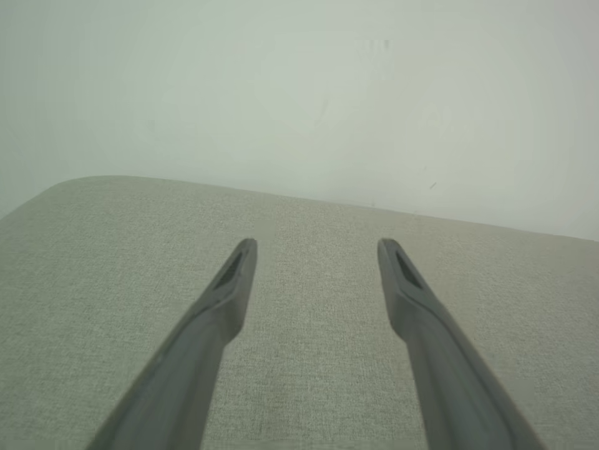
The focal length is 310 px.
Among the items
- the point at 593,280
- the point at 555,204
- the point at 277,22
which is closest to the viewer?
the point at 593,280

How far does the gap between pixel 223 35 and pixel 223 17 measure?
0.025m

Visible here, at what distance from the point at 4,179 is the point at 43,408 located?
0.683 m

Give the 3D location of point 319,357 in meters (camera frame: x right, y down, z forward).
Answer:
(0.016, 0.104, 0.243)

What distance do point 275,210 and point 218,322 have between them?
1.144 ft

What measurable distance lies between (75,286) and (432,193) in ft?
2.055

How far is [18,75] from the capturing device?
536mm

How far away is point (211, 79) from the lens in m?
0.534

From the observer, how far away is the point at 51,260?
0.972 feet

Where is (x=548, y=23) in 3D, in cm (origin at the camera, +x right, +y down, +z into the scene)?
(42.8, -34.6, 47.5)

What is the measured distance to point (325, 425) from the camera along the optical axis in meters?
0.207

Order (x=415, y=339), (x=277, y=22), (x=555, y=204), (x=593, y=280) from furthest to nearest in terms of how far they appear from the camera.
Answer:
(x=555, y=204) → (x=277, y=22) → (x=593, y=280) → (x=415, y=339)

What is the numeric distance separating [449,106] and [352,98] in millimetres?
186

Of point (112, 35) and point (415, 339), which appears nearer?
point (415, 339)

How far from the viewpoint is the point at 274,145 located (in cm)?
59.7

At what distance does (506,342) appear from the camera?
10.97 inches

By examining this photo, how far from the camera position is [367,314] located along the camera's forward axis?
0.927 feet

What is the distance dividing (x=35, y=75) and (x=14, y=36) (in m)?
0.066

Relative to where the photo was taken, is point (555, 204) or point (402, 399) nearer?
point (402, 399)

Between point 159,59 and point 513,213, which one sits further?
point 513,213

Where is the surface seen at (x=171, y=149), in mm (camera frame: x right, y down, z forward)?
(-249, -149, 603)

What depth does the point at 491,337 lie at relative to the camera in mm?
282

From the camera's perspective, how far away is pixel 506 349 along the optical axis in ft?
0.896
